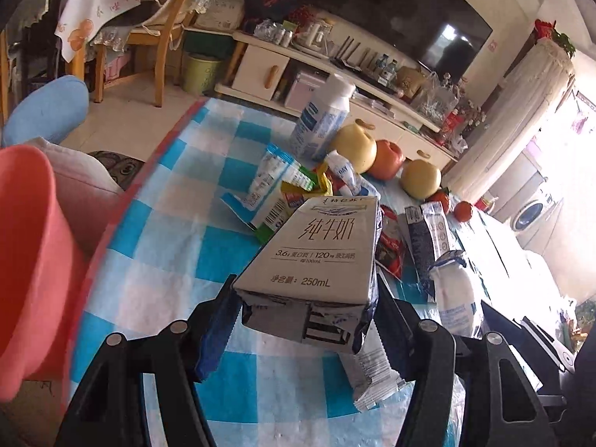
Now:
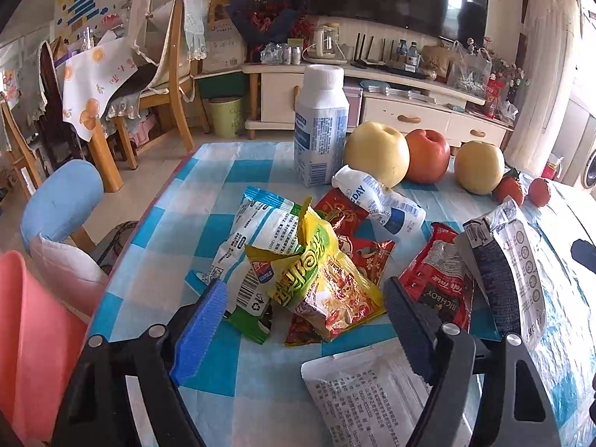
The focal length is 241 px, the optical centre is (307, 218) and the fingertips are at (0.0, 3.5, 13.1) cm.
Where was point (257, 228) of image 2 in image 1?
[280, 174]
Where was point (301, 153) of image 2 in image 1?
[303, 132]
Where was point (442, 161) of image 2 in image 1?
[396, 167]
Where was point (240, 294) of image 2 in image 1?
[269, 214]
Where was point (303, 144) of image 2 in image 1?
[307, 126]
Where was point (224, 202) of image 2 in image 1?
[236, 151]
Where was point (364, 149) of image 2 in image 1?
[348, 142]
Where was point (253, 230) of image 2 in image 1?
[278, 174]
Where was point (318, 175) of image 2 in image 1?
[309, 151]
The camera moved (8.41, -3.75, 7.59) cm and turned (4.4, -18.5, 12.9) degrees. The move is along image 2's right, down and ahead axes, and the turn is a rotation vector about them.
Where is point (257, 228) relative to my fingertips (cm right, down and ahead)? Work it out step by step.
In image 1: (280, 174)
Lens distortion: small
Corrected for the turn = (280, 174) rotated by (-4.4, 18.5, -12.9) degrees = (351, 191)
Parallax in x = 351 - 257 = 94 px
Pixels from centre = 351 - 307 = 44 px
Depth = (focal length × move right - pixels from centre × move ahead) / parallax = (241 × 8.41 - 44 × 7.59) / 94 = (2026.81 - 333.96) / 94 = 1692.85 / 94 = 18.0 cm
Right of the camera = (x - centre x) × depth / focal length = (257 - 307) × 18.0 / 241 = -3.7 cm
Down from the camera = (y - centre y) × depth / focal length = (228 - 218) × 18.0 / 241 = 0.7 cm
From the fingertips = (right, down, depth) - fingertips = (-3.7, 0.7, 18.0) - (0.0, 3.5, 13.1) = (-3.7, -2.8, 4.9) cm
Between the fingers? no
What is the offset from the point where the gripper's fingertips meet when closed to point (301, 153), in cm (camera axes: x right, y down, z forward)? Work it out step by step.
In image 1: (303, 132)
Lens distortion: small
Corrected for the turn = (303, 132) rotated by (-4.4, 18.5, -12.9) degrees = (364, 144)
Parallax in x = 364 - 301 = 63 px
Pixels from centre = 364 - 307 = 57 px
Depth = (focal length × move right - pixels from centre × move ahead) / parallax = (241 × 8.41 - 57 × 7.59) / 63 = (2026.81 - 432.63) / 63 = 1594.18 / 63 = 25.3 cm
Right of the camera ≈ -0.6 cm
Down from the camera ≈ -7.0 cm
From the fingertips = (right, down, depth) - fingertips = (-0.6, -7.0, 25.3) - (0.0, 3.5, 13.1) = (-0.6, -10.5, 12.2) cm
Between the fingers? no
